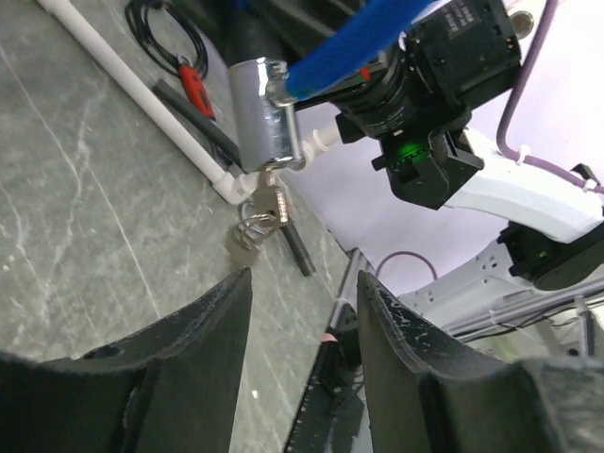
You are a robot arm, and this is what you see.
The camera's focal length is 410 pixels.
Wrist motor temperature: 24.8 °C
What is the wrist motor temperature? The wrist motor temperature is 24.8 °C.
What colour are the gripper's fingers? Dark grey or black
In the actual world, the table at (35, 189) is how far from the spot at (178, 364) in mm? 427
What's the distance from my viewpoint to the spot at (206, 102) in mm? 699
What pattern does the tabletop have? It has a marble-like pattern of pale veins.
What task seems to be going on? Handling a lock with a key
